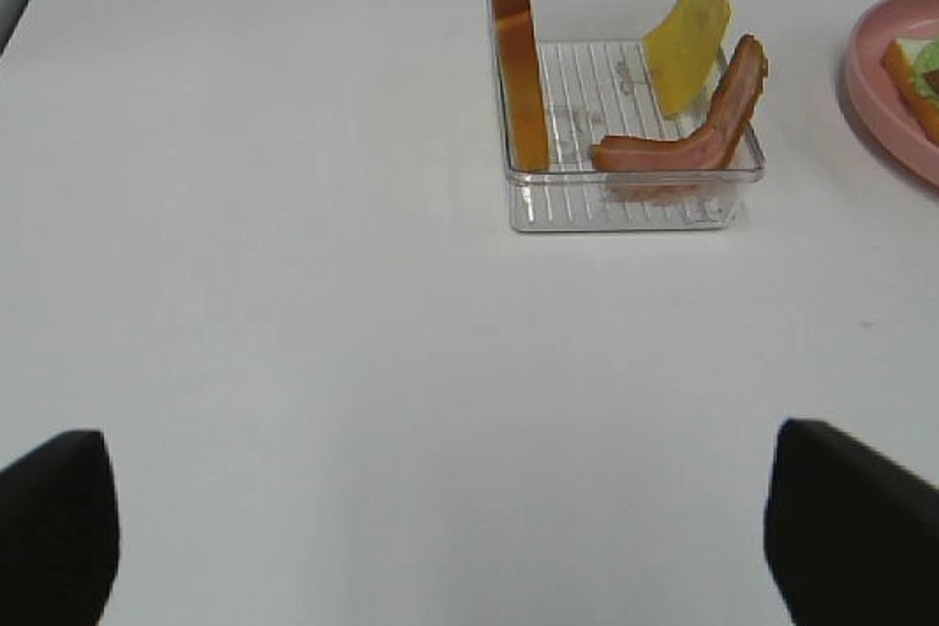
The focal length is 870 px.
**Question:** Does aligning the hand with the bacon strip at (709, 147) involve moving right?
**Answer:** yes

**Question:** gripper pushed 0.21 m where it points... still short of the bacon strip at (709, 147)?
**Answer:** yes

